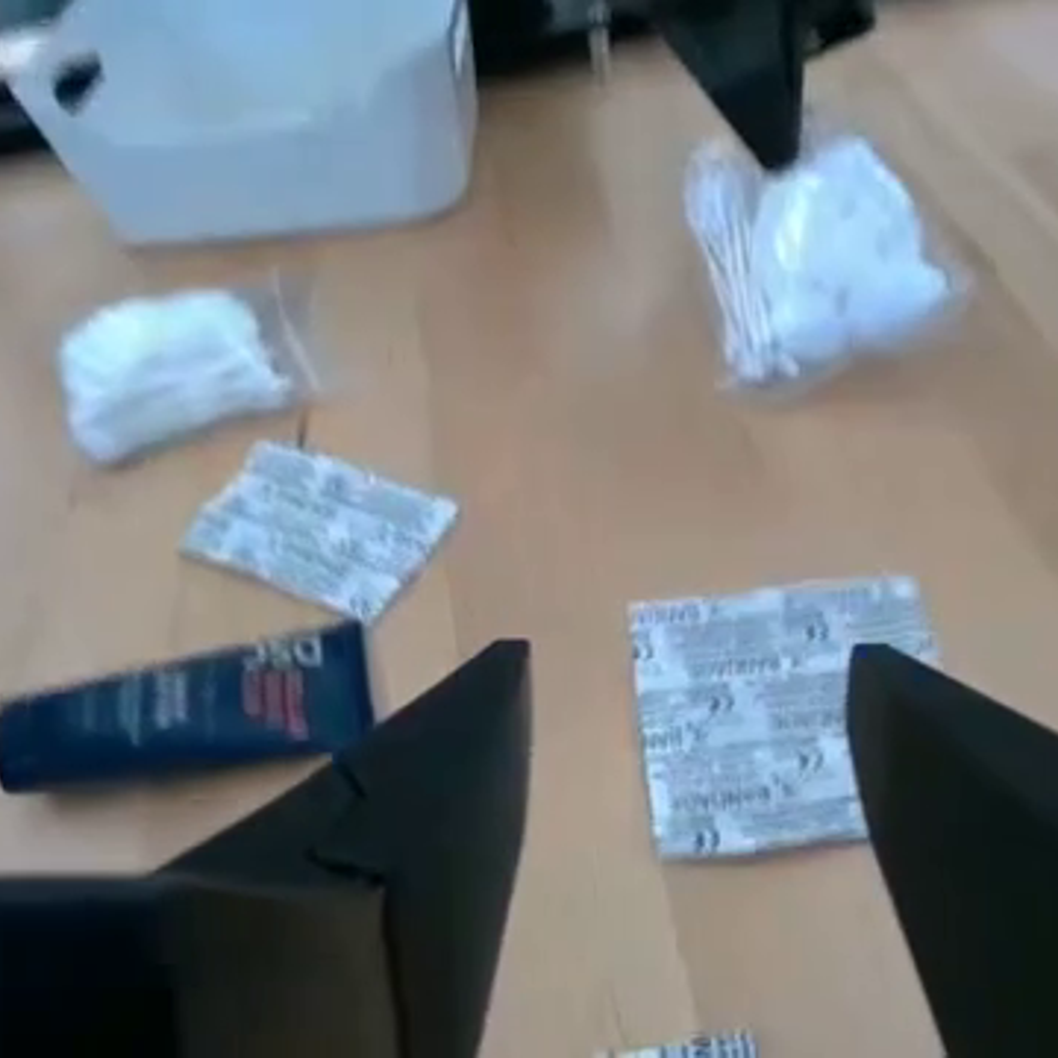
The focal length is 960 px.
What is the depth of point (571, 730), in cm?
27.9
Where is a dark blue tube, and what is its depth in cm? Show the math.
Location: (265, 700)
Endpoints: (171, 661), (192, 768)
Apparent size = √((192 - 171)² + (768 - 661)²) = 109 px
True size ≈ 3.3 cm
Distance = focal length · true size / apparent size = 960 · 3.3 / 109 = 29.1 cm
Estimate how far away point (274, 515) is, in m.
0.344
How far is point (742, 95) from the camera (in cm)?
34.5
